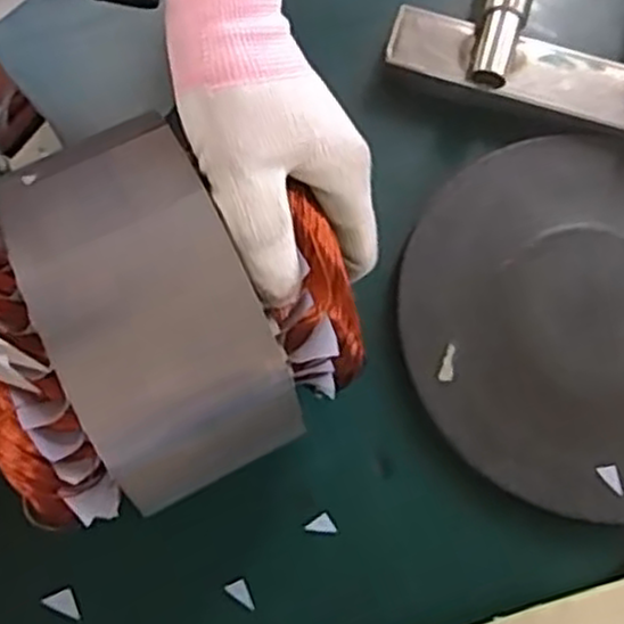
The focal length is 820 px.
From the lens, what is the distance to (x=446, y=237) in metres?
0.439

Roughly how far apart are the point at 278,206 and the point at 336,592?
0.202m

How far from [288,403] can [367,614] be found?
14.0 cm

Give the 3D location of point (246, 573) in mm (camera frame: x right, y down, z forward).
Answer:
(-32, 122, 408)

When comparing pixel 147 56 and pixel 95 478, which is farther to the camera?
pixel 147 56

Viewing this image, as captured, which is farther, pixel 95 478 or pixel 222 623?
pixel 222 623

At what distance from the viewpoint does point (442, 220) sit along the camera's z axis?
0.441 meters

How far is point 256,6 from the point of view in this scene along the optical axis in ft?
0.975

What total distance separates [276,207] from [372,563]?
0.196m

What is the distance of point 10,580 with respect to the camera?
16.31 inches

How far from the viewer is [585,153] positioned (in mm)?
451

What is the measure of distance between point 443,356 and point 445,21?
0.604 ft

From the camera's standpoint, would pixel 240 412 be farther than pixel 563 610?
No

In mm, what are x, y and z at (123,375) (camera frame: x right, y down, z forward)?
(-65, 20, 284)

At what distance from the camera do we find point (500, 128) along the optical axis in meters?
0.460

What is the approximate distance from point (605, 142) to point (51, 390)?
1.055 feet

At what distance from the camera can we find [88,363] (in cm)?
28.0

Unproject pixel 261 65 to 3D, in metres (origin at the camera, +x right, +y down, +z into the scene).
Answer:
(-0.019, -0.091, 0.292)

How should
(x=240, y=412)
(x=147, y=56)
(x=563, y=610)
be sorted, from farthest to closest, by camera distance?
(x=147, y=56) → (x=563, y=610) → (x=240, y=412)

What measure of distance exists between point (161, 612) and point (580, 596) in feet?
0.621

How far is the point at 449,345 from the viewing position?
42.2 centimetres

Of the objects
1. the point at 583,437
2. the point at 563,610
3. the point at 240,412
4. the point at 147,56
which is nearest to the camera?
the point at 240,412

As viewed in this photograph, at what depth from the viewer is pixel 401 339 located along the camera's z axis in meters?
0.424
